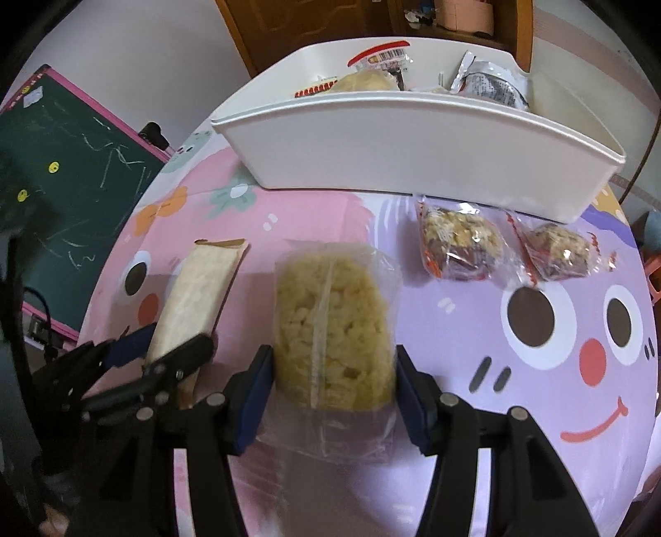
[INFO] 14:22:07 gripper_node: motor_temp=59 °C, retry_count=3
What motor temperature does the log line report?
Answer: The log line reports a motor temperature of 59 °C.
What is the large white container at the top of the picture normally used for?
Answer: Holding or storing items
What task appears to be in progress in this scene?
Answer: A gripper appears to be picking up packaged snacks from the table, possibly to place them in the white container.
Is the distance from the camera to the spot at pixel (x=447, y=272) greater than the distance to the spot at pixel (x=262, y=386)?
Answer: yes
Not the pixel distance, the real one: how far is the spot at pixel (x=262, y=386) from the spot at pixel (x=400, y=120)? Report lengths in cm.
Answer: 15
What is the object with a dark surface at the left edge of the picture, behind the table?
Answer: It is a chalkboard with a pink frame.
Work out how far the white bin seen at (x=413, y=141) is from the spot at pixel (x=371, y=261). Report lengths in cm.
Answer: 9
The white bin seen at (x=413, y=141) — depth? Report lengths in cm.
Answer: 13
